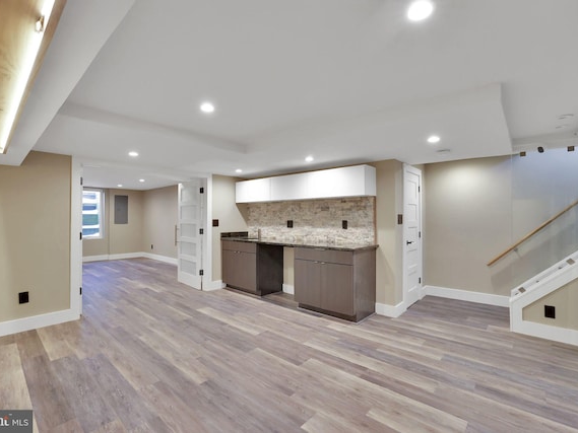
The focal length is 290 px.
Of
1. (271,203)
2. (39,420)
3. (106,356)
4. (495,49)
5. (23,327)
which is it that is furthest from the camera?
(271,203)

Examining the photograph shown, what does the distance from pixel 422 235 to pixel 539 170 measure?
186cm

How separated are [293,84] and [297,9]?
74 centimetres

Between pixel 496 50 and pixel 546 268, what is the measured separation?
324cm

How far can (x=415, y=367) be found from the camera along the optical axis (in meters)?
2.66

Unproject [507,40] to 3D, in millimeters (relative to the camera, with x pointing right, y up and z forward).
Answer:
(1172, 949, 1566)

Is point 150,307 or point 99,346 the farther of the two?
point 150,307

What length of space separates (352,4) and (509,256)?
177 inches

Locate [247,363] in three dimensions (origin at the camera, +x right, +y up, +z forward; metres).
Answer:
(-0.39, -1.39, 2.73)

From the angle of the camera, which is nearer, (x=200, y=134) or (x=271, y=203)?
(x=200, y=134)

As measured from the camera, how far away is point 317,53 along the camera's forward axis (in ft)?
5.56

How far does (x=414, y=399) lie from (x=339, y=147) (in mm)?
2492

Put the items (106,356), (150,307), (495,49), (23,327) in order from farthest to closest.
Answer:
(150,307) → (23,327) → (106,356) → (495,49)

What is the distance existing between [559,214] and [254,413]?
4.12 m

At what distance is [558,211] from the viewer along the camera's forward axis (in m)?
3.59

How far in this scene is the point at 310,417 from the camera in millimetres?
2004

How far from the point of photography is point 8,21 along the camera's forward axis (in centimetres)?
120

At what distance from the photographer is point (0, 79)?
161cm

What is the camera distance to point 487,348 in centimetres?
307

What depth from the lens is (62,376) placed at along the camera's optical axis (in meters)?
2.48

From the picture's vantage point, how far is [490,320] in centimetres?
384

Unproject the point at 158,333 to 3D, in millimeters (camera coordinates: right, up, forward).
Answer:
(-1537, -1380, 3414)

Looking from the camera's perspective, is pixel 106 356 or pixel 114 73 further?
pixel 106 356
